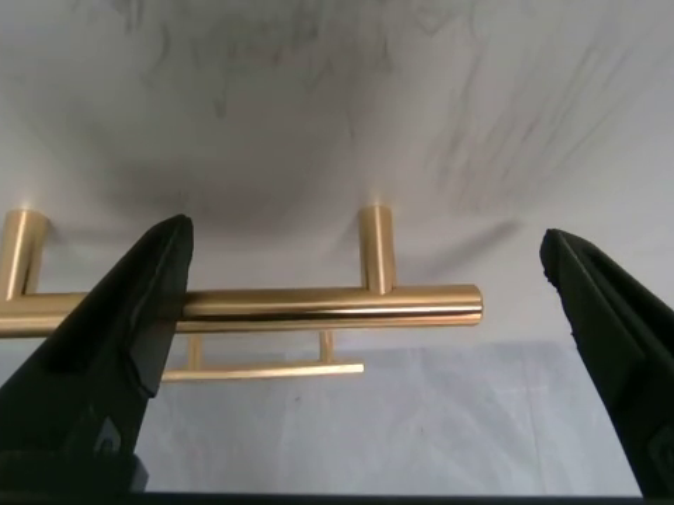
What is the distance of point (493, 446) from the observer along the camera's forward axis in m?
0.496

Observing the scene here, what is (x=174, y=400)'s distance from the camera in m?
0.491

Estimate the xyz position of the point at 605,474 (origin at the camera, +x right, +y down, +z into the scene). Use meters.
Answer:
(0.292, 0.242, 0.495)

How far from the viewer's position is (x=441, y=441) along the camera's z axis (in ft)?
1.621

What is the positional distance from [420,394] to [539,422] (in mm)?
137

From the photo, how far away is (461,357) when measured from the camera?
522 mm

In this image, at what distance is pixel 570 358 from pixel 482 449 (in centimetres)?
15.2

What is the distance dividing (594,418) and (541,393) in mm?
66

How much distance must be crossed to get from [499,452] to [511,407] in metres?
0.050

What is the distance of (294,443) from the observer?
1.592 feet

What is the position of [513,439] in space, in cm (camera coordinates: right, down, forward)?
(19.3, 20.5, 50.0)

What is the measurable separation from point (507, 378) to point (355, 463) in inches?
7.64

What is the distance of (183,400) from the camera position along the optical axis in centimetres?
49.2

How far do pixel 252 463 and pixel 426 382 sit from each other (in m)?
0.205

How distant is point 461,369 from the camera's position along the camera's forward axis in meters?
0.517

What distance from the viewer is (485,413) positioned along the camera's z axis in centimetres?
50.6

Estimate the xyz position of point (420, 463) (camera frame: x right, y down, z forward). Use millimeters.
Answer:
(89, 224, 486)

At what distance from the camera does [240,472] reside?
1.559 feet
